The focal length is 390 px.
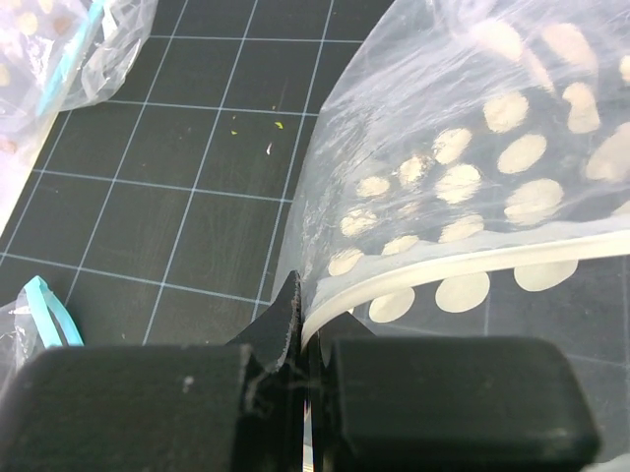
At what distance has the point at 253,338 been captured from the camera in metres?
0.09

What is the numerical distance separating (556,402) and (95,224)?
1.570 ft

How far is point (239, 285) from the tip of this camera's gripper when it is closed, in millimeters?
242

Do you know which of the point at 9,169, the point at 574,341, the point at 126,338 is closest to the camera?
the point at 574,341

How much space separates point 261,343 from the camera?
0.09 metres

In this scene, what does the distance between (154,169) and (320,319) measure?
15.78 inches

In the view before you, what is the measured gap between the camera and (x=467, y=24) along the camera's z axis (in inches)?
7.46

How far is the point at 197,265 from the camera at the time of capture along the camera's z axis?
0.39 meters

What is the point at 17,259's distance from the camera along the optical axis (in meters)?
0.43

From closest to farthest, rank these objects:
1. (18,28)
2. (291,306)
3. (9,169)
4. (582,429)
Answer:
(582,429) → (291,306) → (18,28) → (9,169)

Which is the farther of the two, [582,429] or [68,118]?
[68,118]

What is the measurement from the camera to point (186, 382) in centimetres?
3.3

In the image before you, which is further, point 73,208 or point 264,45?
point 264,45

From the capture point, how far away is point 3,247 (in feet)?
1.44

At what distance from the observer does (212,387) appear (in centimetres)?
3.3

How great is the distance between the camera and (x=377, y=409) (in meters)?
0.03

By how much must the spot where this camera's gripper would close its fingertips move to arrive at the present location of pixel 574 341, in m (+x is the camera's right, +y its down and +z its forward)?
(0.217, 0.068, 0.167)

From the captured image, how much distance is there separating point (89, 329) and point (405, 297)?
0.32 meters

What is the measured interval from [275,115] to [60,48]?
28.8 centimetres

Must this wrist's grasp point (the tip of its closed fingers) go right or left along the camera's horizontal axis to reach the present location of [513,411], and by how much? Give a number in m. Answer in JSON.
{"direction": "right", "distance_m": 0.019}

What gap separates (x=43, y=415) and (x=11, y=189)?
1.845 feet

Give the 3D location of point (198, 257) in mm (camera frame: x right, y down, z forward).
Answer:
(-120, 19, 396)

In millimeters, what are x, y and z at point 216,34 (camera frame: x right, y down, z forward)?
(-130, -264, 498)

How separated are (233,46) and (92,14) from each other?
0.19 m

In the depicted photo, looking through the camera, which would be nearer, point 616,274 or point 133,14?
point 616,274

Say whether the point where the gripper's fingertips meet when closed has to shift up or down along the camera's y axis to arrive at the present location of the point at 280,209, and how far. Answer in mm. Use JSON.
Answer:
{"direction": "up", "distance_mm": 47}

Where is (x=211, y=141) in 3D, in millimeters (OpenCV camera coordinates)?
(-120, -111, 442)
